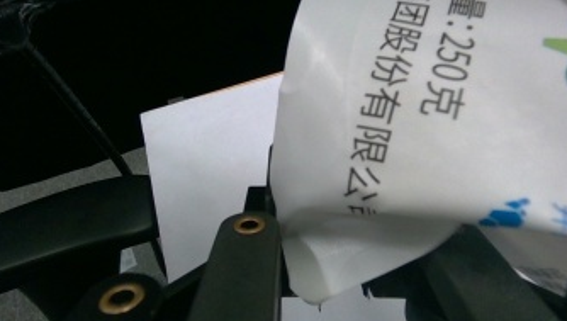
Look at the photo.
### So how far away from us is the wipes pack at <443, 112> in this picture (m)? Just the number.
0.066

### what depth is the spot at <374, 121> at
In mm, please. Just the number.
68

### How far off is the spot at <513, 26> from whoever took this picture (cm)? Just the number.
6.9

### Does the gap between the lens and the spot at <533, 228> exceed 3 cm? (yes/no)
yes

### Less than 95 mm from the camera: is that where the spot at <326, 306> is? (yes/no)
no

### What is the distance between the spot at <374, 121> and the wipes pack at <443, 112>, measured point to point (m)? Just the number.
0.013

